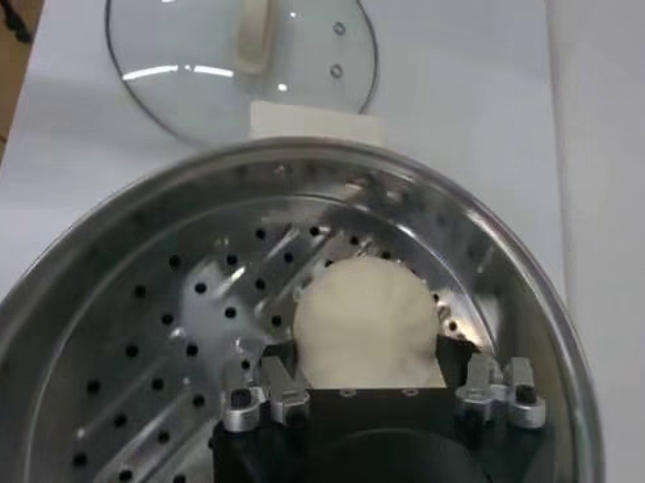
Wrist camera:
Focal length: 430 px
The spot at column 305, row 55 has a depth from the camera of 497 mm.
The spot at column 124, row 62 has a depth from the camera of 448 mm.
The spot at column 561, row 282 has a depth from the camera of 501 mm.
